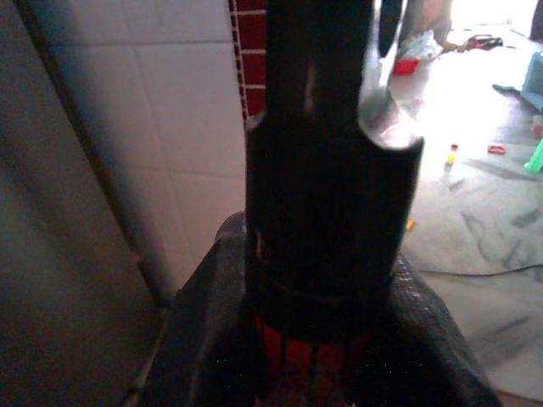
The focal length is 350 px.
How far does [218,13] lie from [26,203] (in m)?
0.393

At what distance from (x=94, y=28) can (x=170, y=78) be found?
14.0cm

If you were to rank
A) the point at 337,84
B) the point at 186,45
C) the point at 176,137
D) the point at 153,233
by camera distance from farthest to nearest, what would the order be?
1. the point at 153,233
2. the point at 176,137
3. the point at 186,45
4. the point at 337,84

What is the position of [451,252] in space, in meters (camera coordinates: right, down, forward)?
(0.565, 0.167, 1.102)

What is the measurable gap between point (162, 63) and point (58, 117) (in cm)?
18.7

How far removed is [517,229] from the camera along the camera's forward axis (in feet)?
3.801

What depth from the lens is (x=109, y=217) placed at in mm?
672

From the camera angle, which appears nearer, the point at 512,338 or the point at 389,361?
the point at 389,361

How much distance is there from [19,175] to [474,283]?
1.105 m

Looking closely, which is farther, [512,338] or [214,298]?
[512,338]

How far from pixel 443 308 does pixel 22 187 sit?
59.6cm

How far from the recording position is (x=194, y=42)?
507 mm

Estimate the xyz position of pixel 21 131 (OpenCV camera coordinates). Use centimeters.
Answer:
(-36.5, -9.8, 49.8)

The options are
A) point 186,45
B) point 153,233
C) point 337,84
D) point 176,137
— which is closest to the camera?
point 337,84

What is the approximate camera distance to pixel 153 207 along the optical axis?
0.764 m

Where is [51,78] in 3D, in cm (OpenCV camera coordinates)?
(-36.4, -19.8, 56.3)

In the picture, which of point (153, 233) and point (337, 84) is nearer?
point (337, 84)

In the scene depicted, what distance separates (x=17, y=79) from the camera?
1.595 ft

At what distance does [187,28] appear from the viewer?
49.8 centimetres

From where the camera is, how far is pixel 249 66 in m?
0.498

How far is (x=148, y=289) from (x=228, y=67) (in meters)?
0.548

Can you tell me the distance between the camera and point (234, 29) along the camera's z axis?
476 mm

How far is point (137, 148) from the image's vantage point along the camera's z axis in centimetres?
67.2
